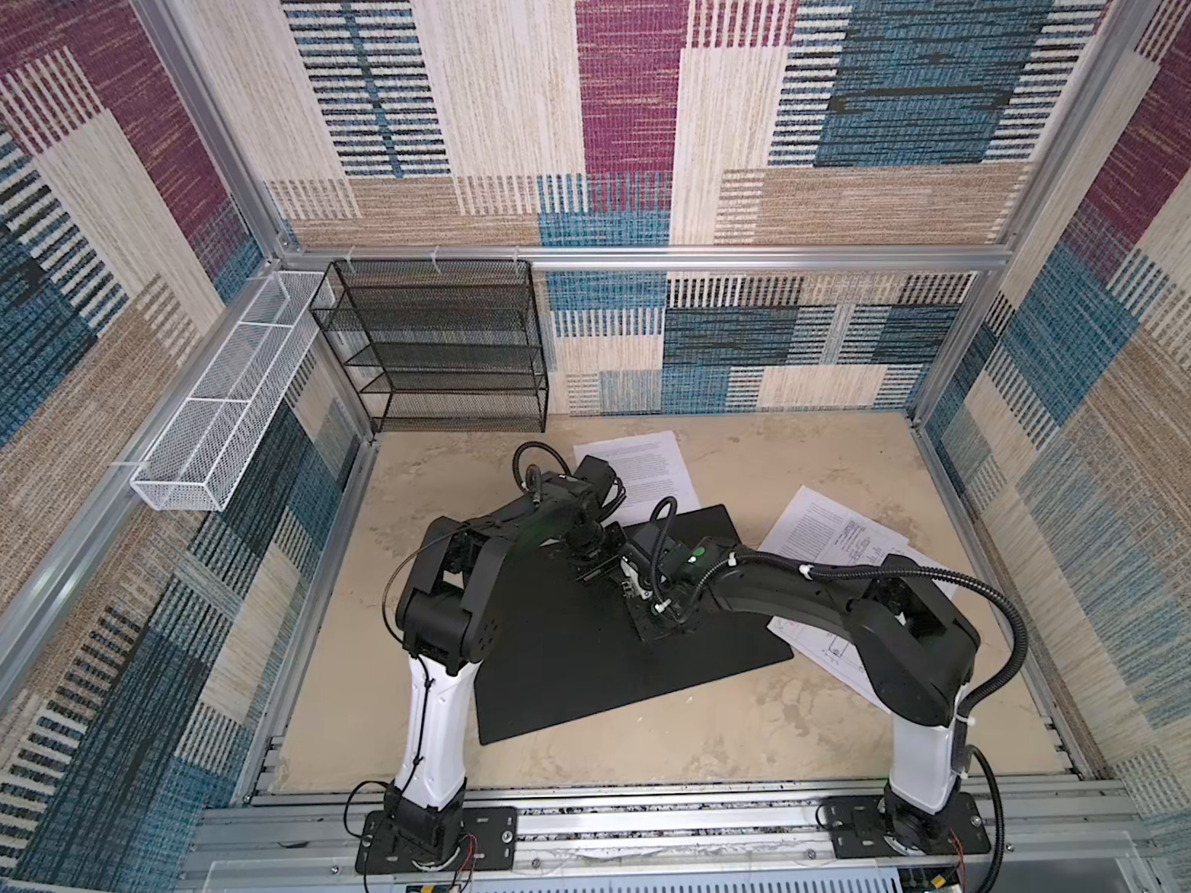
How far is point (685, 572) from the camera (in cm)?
67.2
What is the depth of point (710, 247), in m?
0.979
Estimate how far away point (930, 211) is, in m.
0.933
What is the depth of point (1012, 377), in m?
0.981
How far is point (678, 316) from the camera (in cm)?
109.1
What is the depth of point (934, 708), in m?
0.491
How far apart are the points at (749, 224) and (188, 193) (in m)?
0.809
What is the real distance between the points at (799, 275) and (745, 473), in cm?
37.8
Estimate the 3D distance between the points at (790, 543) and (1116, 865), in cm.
58.0
